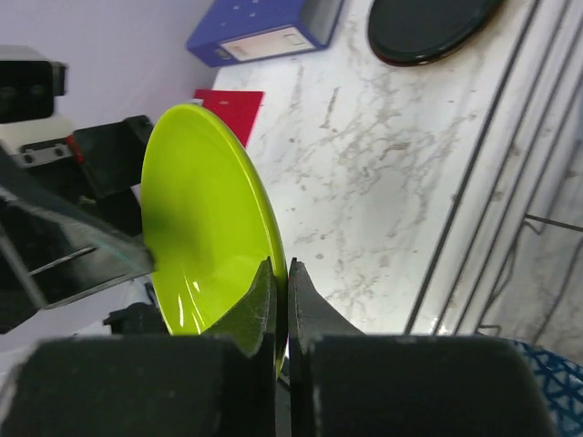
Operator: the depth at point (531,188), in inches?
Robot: ~12.5 inches
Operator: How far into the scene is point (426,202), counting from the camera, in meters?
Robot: ~0.380 meters
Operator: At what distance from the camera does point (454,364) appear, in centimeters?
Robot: ~3.3 centimeters
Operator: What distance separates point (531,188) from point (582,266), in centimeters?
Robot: ~7.5 centimeters
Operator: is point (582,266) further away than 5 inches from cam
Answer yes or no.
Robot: Yes
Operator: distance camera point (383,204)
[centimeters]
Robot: ~41.6 centimeters
